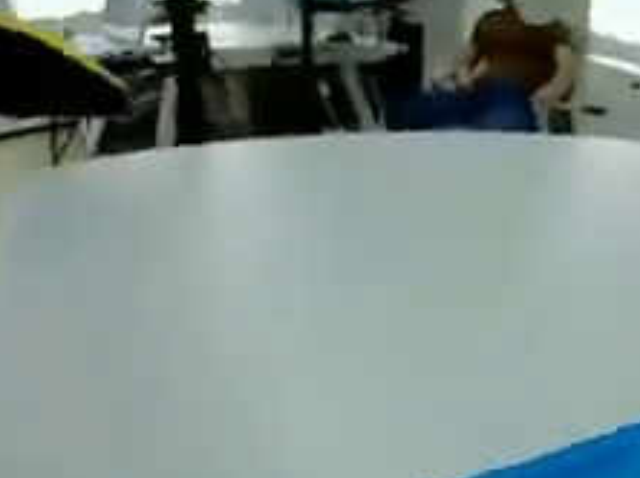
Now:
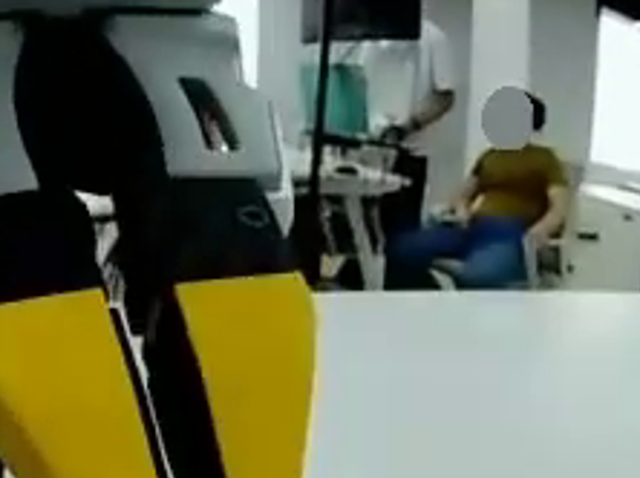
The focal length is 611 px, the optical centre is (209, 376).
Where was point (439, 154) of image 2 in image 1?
[434, 21]
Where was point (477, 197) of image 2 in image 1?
[479, 61]
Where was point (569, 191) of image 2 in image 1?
[576, 54]
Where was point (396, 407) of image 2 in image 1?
[424, 234]
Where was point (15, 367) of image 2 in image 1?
moved
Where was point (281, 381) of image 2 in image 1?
moved
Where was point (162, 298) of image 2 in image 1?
moved
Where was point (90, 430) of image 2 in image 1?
moved
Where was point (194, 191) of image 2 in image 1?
moved
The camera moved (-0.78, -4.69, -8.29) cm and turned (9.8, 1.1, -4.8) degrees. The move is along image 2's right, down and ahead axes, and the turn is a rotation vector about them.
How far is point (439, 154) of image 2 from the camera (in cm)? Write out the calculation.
Same point in image 1: (434, 21)
Lens distortion: too large to triangulate
Estimated depth ~ 401.3 cm
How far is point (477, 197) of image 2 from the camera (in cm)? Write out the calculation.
Same point in image 1: (479, 61)
Lens distortion: too large to triangulate
Estimated depth ~ 219.9 cm
